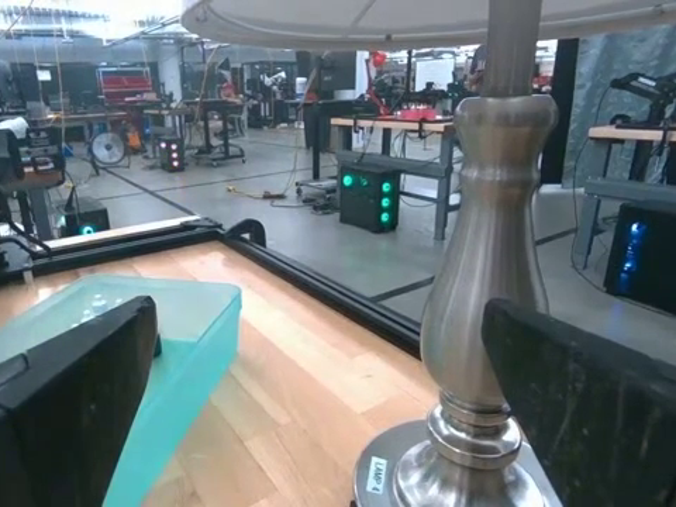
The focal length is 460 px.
The forward distance from the fingertips along the gripper's pointing direction to the large white shade near (271,23) is 6.7 in.
In the plane at right angles to the fingers, the tool must move to align with the large white shade near (271,23) by 0.5 in left and 3.4 in up.
